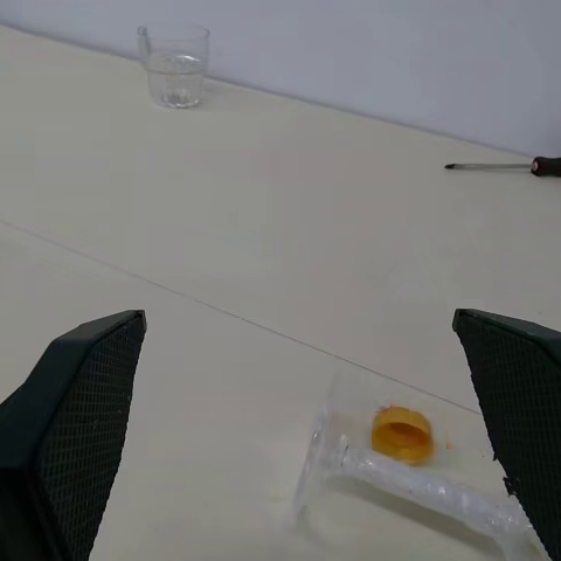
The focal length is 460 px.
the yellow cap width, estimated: 0.03 m.
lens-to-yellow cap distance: 0.24 m.
